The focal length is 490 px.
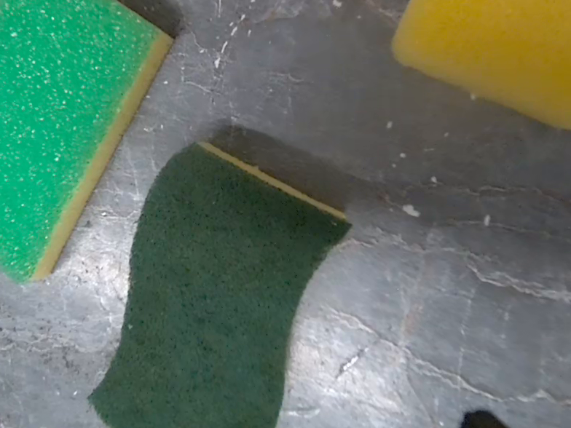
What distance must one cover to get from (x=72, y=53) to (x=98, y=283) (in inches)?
3.72

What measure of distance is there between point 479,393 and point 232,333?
0.316 ft

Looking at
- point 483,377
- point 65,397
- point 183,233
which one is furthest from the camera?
point 65,397

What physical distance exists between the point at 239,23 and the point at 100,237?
0.346 ft

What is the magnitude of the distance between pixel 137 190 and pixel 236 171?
0.054 metres

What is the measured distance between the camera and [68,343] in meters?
0.221

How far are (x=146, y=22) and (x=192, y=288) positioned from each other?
0.096m

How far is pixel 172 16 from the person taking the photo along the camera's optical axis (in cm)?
19.1

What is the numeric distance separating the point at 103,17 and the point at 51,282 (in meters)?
0.114

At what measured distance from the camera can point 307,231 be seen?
0.577 feet

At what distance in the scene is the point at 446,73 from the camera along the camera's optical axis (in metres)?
0.166

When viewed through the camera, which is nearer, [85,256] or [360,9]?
[360,9]

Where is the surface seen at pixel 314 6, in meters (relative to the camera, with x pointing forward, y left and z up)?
(0.185, -0.010, 0.076)

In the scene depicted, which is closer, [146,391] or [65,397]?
[146,391]

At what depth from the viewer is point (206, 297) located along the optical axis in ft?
0.599

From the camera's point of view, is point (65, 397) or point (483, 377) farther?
point (65, 397)

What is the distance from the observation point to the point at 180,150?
0.657ft

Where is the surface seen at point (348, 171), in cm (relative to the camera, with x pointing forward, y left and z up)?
(19.5, -2.3, 1.6)

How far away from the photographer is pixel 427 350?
20.3 centimetres

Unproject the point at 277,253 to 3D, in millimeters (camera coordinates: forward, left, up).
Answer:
(177, 4, -12)

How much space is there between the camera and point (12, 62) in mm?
181

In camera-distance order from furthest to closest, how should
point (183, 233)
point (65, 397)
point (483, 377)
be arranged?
point (65, 397)
point (483, 377)
point (183, 233)

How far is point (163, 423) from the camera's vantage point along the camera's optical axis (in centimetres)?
19.3
